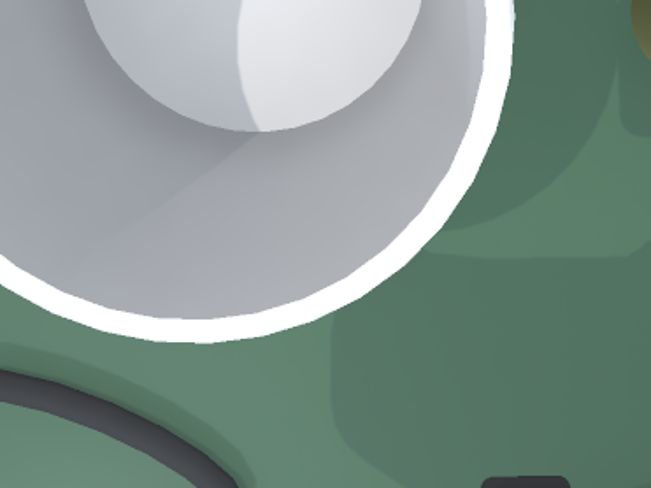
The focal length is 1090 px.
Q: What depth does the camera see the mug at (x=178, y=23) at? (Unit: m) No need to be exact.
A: about 0.21 m
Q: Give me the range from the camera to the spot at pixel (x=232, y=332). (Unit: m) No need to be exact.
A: about 0.13 m
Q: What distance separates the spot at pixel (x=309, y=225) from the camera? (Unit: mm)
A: about 153 mm
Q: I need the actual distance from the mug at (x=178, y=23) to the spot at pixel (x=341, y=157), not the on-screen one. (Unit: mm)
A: about 52 mm
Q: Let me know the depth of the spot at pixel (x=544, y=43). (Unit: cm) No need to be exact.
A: about 21 cm
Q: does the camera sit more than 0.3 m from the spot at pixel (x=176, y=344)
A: nope
